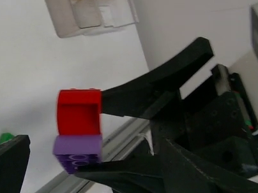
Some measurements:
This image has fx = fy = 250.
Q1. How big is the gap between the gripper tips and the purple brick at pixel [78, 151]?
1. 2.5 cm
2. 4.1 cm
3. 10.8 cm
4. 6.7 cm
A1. 1. 2.5 cm

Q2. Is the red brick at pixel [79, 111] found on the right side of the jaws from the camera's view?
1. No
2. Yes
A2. 1. No

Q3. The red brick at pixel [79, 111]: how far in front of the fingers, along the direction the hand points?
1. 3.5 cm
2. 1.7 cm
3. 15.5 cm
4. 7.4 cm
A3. 1. 3.5 cm

